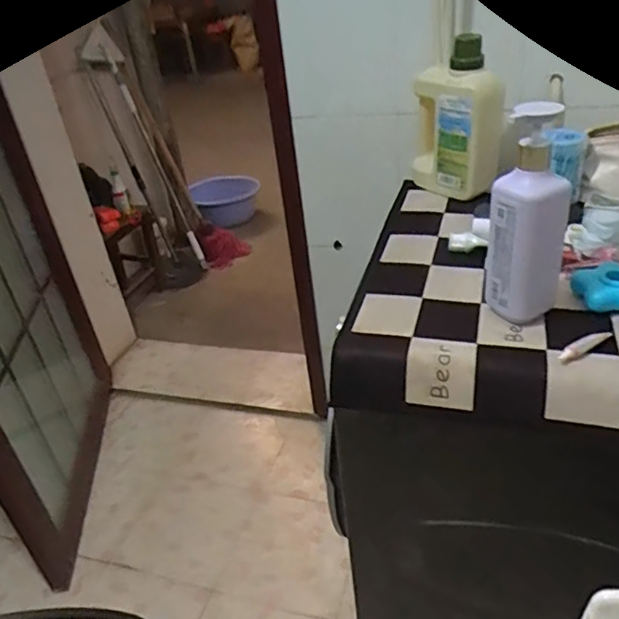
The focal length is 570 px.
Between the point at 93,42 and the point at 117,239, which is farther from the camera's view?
the point at 117,239

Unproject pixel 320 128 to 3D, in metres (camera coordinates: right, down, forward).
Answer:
(0.024, -0.392, 1.240)

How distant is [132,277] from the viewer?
2464mm

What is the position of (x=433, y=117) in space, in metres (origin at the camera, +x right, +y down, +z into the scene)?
(0.219, -0.339, 1.012)

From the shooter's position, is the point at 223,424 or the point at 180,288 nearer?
the point at 223,424

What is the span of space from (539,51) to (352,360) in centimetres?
74.8

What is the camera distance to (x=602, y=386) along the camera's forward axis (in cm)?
63.5

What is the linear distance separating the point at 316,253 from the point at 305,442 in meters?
0.585

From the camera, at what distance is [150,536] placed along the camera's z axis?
148.2 cm

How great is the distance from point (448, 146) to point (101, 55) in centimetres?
150.0

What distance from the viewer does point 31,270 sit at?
1.484 meters

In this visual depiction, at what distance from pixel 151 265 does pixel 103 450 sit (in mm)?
984

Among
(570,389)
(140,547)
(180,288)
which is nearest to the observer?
(570,389)

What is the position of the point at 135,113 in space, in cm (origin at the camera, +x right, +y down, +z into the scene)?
(-67.4, -76.2, 222.5)

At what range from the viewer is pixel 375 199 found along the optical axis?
4.401ft

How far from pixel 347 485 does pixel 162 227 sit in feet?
6.001

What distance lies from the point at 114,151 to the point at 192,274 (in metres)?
0.655

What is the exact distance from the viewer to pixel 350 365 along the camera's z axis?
745 mm

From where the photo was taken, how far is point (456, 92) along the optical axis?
3.087 ft

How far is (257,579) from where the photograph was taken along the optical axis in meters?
1.324

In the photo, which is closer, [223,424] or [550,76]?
[550,76]

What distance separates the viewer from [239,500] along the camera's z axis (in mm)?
1529

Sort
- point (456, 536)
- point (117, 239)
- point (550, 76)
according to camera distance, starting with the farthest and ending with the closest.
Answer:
point (117, 239) > point (550, 76) > point (456, 536)
